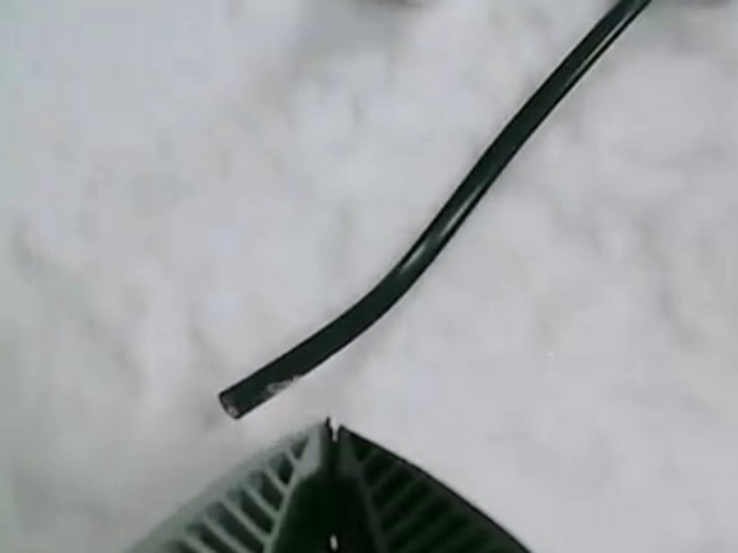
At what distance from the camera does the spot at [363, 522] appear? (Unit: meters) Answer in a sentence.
From where the picture was taken, the spot at [363, 522] is about 0.108 m away.
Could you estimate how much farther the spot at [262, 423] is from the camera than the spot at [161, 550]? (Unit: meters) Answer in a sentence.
The front-to-back separation from the spot at [161, 550] back to the spot at [262, 423] is 0.053 m.
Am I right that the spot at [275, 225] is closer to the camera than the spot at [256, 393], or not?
no
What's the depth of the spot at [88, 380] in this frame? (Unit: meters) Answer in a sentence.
From the lens, the spot at [88, 380] is about 0.161 m away.
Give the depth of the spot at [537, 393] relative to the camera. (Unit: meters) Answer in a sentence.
Measured from the camera, the spot at [537, 393] is 0.142 m away.
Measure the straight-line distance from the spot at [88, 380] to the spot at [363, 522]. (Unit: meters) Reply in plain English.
Straight-line distance, the spot at [88, 380] to the spot at [363, 522]: 0.075 m.
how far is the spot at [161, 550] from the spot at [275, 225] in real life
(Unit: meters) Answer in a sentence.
The spot at [161, 550] lies at a distance from the spot at [275, 225] of about 0.076 m.
